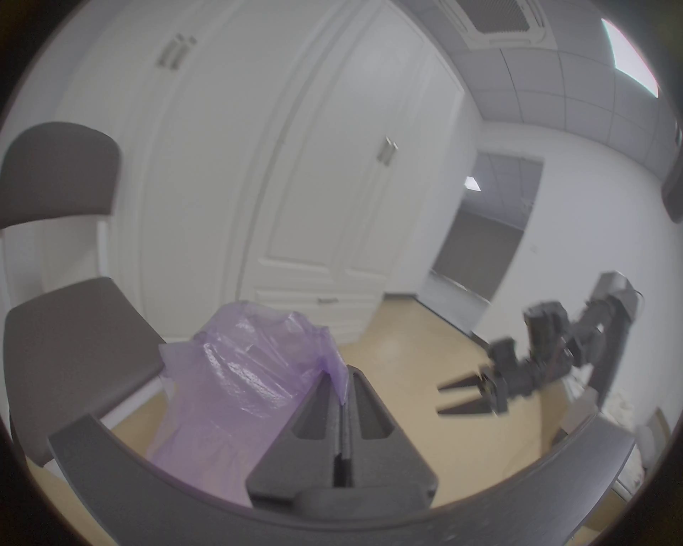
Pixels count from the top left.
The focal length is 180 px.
1. Hey, which is nearer the camera, the spot at (319, 271) or the spot at (475, 146)? Use a full sentence.
Of the spot at (319, 271) and the spot at (475, 146), the camera is closer to the spot at (319, 271).
2. Measured from the camera, is the spot at (285, 280) farther than the spot at (237, 220)?
Yes
3. If I'm looking through this camera, how far away is the spot at (408, 122)? Use a full sentence.
The photo places the spot at (408, 122) at a depth of 24.9 inches.
4. Depth estimate for the spot at (208, 240), please. Use a full sentence.
From the lens, the spot at (208, 240) is about 18.6 inches away.
5. How far into the scene is the spot at (496, 177), counting from the camera? Use a full sentence.
The depth of the spot at (496, 177) is 118.9 inches.
